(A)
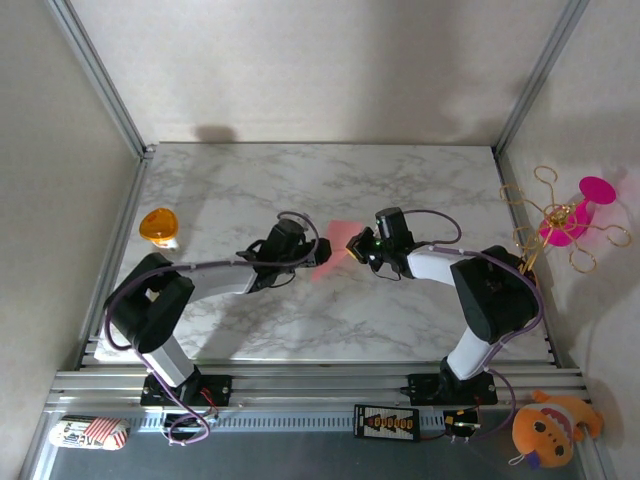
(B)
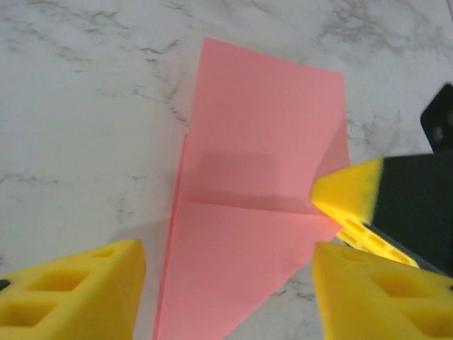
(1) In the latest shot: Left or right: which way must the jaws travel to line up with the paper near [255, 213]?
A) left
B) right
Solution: B) right
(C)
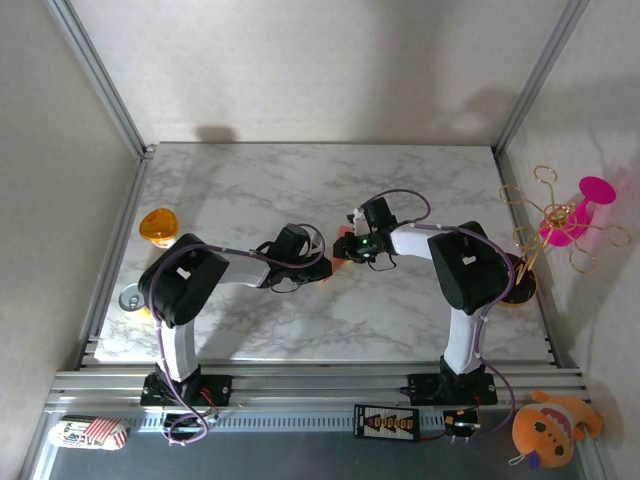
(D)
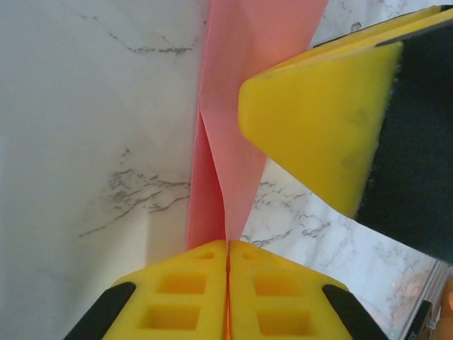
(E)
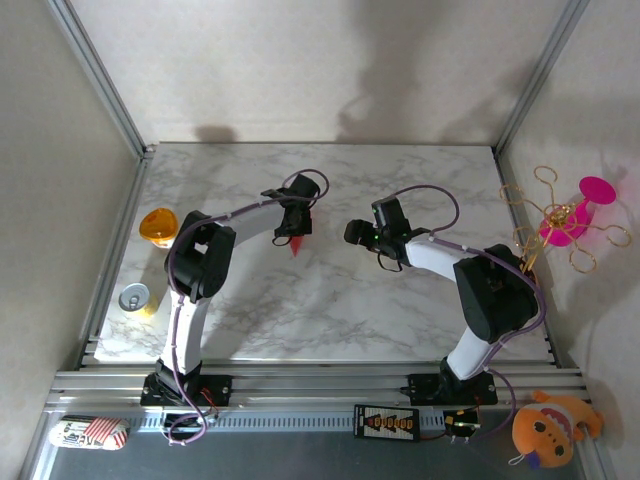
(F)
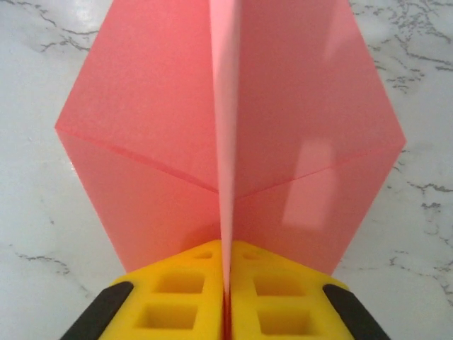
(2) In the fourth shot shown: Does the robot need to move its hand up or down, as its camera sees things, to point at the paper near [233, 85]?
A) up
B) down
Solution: A) up
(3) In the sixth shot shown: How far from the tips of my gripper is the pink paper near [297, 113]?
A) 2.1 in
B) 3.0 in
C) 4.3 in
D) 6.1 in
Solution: A) 2.1 in
